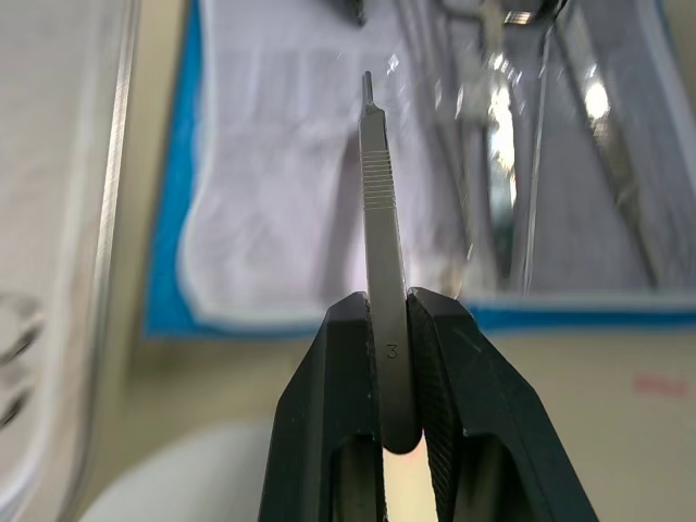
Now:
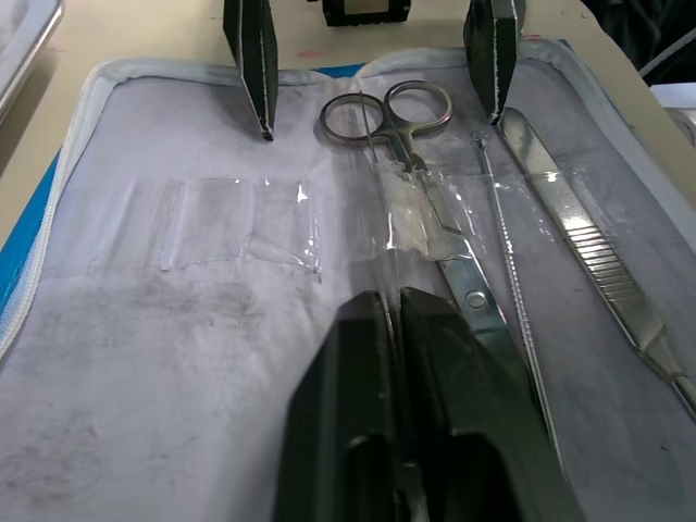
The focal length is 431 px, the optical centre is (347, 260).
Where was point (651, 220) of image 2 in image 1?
[651, 111]
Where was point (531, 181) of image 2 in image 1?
[570, 70]
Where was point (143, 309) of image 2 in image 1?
[292, 153]
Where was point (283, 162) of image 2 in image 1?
[375, 37]
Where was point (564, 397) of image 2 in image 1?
[561, 227]
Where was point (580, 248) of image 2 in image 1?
[594, 130]
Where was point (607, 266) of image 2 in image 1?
[609, 145]
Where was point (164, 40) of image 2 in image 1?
out of view
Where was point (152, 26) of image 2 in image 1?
out of view
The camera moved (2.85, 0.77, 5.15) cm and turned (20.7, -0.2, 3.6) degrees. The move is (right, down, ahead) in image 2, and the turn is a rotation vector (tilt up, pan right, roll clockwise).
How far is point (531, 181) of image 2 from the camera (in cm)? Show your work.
Match in image 1: (570, 70)
Lens distortion: small
Corrected for the turn = (570, 70) rotated by (-20.7, 0.2, -3.6) degrees = (545, 224)
Parallax in y = 224 - 181 = 43 px
Pixels from centre = 224 - 260 = -36 px
Depth = (focal length * move down - pixels from centre * move ahead) / parallax = (431 * 0.77 - (-36) * 5.15) / 43 = (331.87 - (-185.4)) / 43 = 517.27 / 43 = 12.0 cm
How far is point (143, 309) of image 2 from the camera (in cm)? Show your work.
Match in image 1: (292, 153)
Lens distortion: small
Corrected for the turn = (292, 153) rotated by (-20.7, 0.2, -3.6) degrees = (293, 315)
Parallax in x = 293 - 143 = 150 px
Pixels from centre = 293 - 347 = -54 px
Depth = (focal length * move right - pixels from centre * move ahead) / parallax = (431 * 2.85 - (-54) * 5.15) / 150 = (1228.35 - (-278.1)) / 150 = 1506.45 / 150 = 10.0 cm
